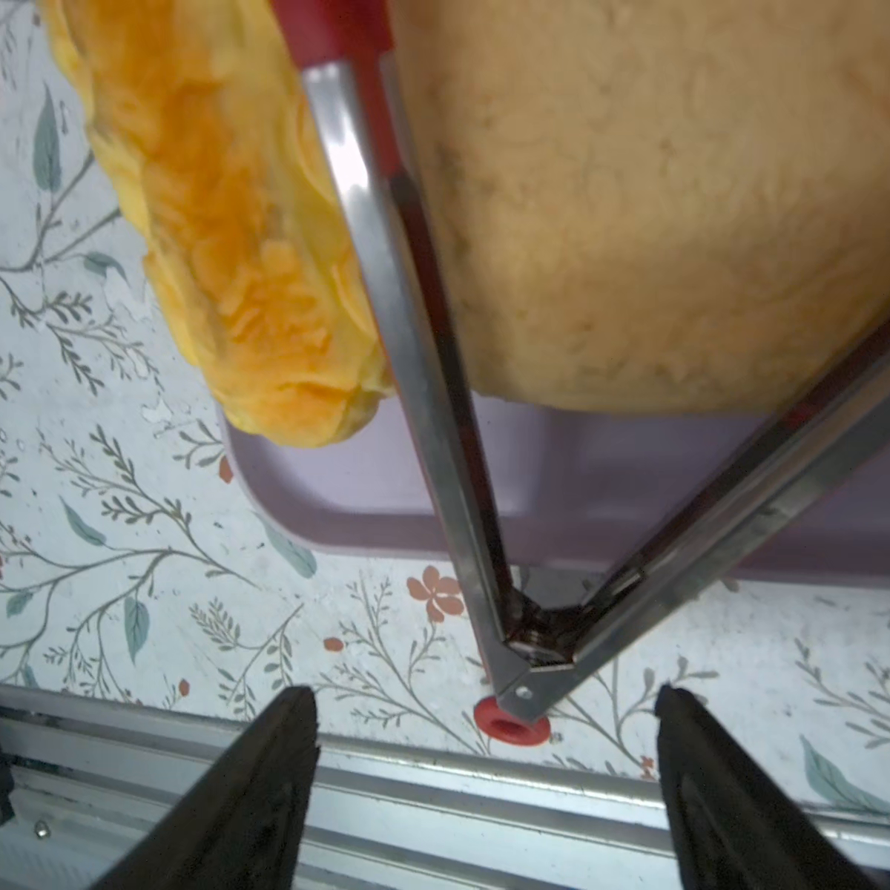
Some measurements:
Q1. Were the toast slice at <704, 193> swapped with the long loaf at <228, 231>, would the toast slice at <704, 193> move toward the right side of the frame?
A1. No.

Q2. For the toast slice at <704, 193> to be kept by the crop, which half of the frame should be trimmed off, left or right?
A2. Left.

